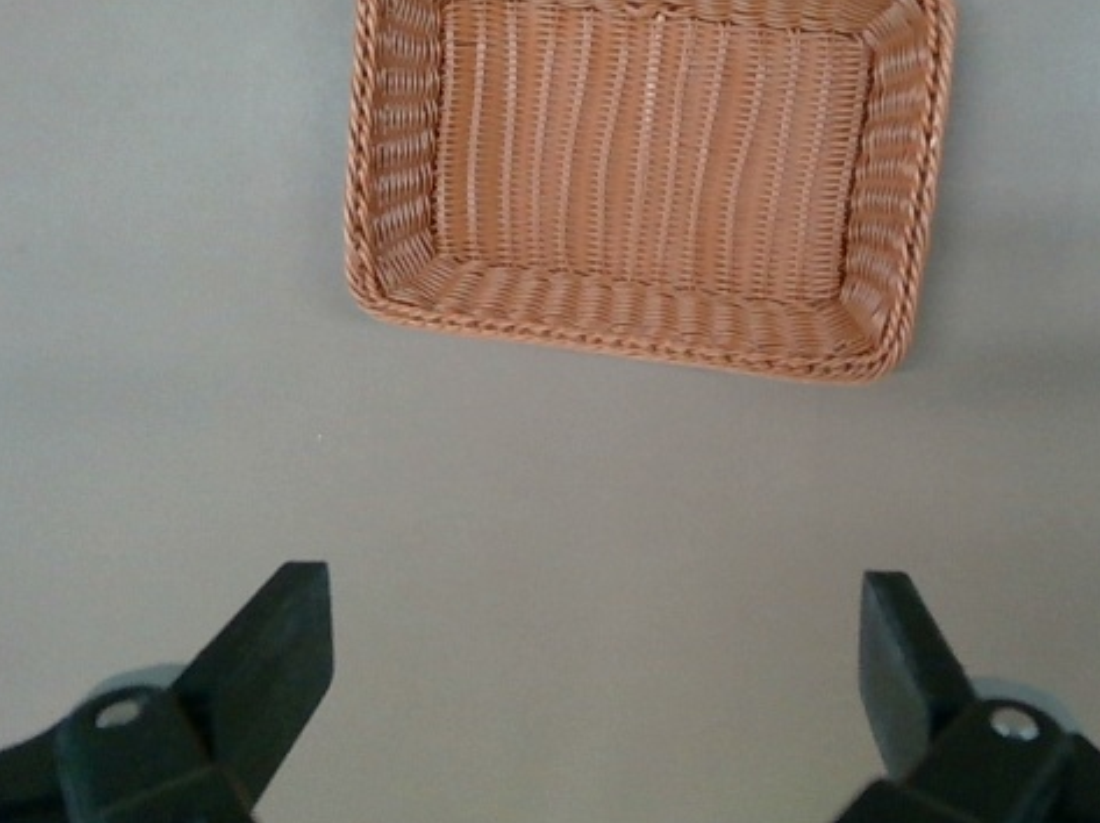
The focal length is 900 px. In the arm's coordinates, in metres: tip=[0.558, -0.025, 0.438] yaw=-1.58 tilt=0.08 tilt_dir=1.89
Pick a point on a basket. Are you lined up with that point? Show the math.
Basket: at (647, 140)
Going straight down, the gripper lands at: (687, 300)
Offset right in the picture ~ -0.025 m
Offset up in the picture ~ 0.104 m
Picture right, in the arm's axes = (cos(yaw), sin(yaw)) = (cos(-1.58), sin(-1.58)) = (-0.009, -1.000)
Picture up, in the arm's axes = (-sin(yaw), cos(yaw)) = (1.000, -0.009)
Move = offset right * picture right + offset up * picture up = -0.025 * (-0.009, -1.000) + 0.104 * (1.000, -0.009) = (0.104, 0.024) m
Goal = tip + move = (0.558, -0.025) + (0.104, 0.024) = (0.662, -0.001) m
Distance to move = sqrt(0.104**2 + 0.024**2) = 0.107 m
Lined up (within 0.02 m)? 0.107 >= 0.02, so no
